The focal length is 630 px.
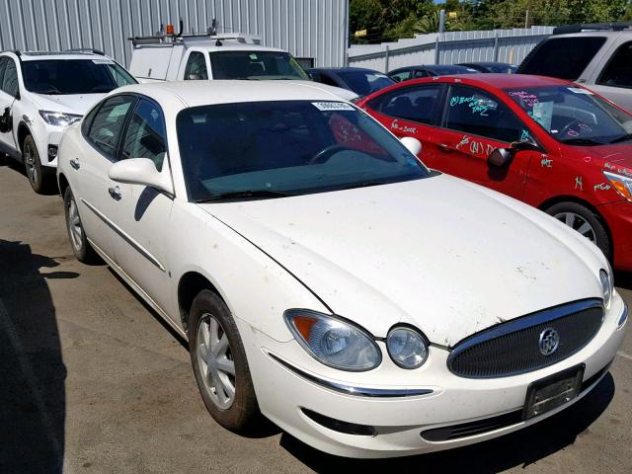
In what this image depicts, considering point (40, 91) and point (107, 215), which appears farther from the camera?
point (40, 91)

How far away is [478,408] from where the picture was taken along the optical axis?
91.6 inches

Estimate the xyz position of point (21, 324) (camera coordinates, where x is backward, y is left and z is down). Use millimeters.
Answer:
(-4129, 1935, 574)

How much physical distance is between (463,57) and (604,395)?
68.1ft

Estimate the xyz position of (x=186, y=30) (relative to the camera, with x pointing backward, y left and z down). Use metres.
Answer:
(-16.77, 3.46, -5.51)

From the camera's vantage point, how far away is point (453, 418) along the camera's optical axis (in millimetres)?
2311

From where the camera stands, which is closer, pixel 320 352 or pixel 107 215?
pixel 320 352

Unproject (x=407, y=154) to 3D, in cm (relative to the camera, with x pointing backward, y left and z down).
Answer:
(-401, -58, -53)

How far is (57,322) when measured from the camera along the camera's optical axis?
4180 millimetres

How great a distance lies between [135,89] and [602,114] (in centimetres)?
390

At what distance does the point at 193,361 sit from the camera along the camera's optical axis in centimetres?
320

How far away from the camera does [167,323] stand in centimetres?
386

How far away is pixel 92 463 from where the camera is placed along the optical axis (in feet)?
9.12

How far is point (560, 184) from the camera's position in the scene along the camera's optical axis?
15.8 feet

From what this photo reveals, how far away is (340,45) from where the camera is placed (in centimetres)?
1956

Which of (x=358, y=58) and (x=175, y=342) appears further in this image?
(x=358, y=58)

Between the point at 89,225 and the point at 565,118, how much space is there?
3912 mm

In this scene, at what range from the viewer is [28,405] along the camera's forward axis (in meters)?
3.21

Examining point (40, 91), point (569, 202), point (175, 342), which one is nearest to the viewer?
point (175, 342)

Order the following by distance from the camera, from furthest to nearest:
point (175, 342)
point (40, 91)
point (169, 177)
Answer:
point (40, 91), point (175, 342), point (169, 177)

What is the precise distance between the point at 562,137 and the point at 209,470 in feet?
12.5

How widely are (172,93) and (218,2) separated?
14.4m

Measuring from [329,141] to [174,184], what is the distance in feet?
3.42
